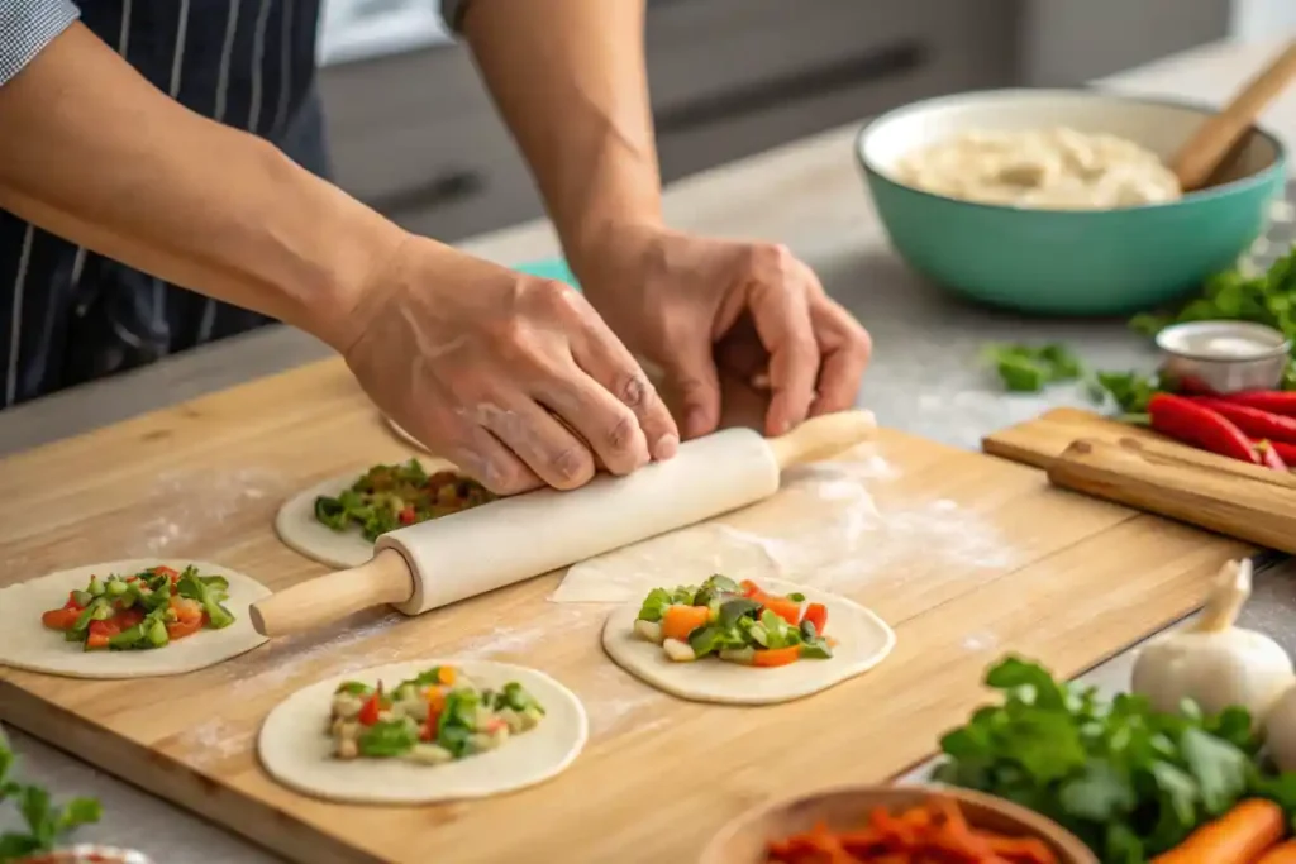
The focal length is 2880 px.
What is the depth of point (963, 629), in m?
1.252
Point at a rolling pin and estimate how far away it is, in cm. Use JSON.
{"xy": [557, 525], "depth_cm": 130.6}
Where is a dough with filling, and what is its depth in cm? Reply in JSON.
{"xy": [408, 778], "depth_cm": 112.8}
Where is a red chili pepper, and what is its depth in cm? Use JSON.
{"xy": [1199, 428], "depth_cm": 140.6}
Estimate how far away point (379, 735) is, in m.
1.141
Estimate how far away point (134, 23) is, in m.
1.523
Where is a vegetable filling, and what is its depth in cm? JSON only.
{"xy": [429, 717], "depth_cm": 115.4}
